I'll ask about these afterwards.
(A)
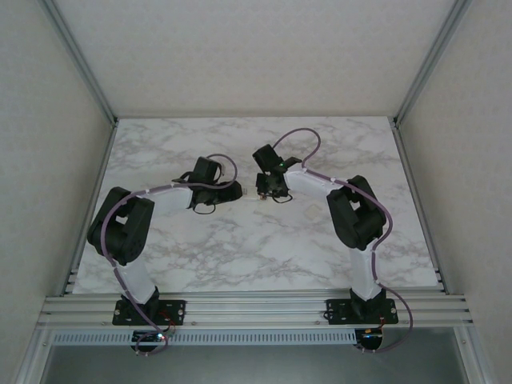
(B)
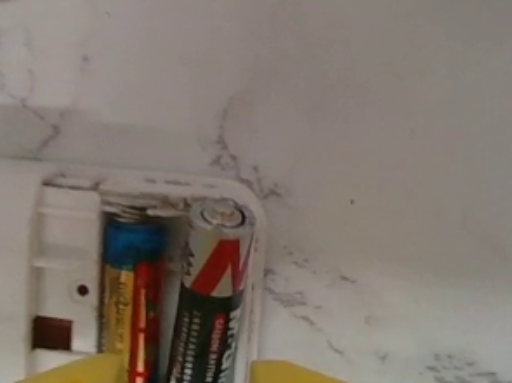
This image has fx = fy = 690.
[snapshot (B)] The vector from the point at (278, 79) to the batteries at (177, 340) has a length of 4.6 centimetres.
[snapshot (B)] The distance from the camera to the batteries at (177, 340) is 11.1 centimetres.
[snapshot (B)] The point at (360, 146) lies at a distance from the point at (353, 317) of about 3.0 centimetres.
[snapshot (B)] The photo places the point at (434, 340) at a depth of 12.1 centimetres.
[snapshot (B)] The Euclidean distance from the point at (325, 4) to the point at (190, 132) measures 3.1 centimetres.
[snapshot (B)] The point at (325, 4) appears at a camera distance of 11.2 centimetres.
